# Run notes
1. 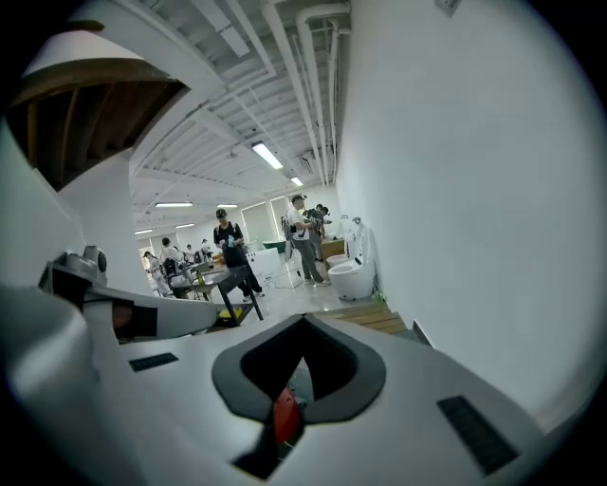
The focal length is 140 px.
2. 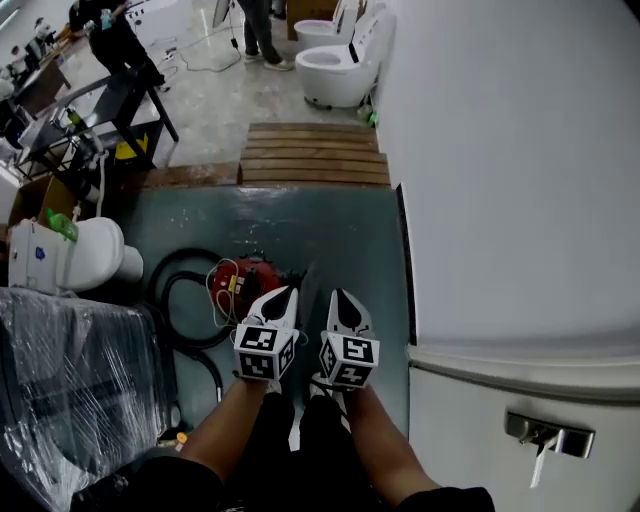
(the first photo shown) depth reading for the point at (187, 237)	417 cm
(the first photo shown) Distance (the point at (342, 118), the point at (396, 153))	151 cm
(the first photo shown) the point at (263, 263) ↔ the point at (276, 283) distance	109 cm
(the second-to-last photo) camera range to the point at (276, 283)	315 cm
